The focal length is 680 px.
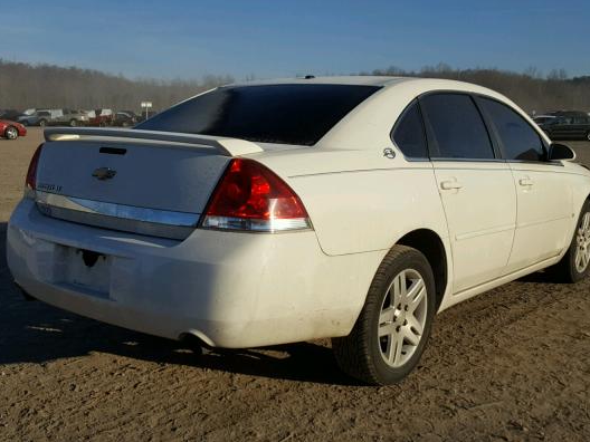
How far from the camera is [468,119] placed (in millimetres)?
4392

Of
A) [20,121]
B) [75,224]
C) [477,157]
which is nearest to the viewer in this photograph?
[75,224]

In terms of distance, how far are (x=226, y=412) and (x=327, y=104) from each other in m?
1.75

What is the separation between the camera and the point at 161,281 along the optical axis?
2.93 meters

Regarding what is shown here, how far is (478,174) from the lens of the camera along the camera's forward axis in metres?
4.10

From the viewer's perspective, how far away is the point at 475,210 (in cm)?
397

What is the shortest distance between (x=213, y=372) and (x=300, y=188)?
1.27 meters

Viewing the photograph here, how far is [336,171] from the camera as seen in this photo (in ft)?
10.4

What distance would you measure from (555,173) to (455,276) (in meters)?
1.74

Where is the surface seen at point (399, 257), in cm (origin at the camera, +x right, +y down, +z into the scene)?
(52, 18, 338)

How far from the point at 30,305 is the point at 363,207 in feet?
9.09

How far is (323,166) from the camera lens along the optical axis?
3149mm

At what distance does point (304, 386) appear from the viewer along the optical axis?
3.50m

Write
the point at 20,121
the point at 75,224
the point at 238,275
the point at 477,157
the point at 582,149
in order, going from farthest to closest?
the point at 20,121, the point at 582,149, the point at 477,157, the point at 75,224, the point at 238,275

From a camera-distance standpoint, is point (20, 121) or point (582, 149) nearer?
point (582, 149)

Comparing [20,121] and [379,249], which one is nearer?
[379,249]

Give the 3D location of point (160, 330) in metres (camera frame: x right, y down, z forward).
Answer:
(-0.59, 0.48, 3.01)

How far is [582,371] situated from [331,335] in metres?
1.57

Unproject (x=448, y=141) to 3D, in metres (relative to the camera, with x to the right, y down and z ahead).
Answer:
(0.92, -0.48, 4.06)

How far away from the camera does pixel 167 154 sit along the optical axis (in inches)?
122

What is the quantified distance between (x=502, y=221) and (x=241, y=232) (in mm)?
2040

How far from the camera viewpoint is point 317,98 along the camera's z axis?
3938 millimetres

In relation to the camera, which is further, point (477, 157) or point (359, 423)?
point (477, 157)
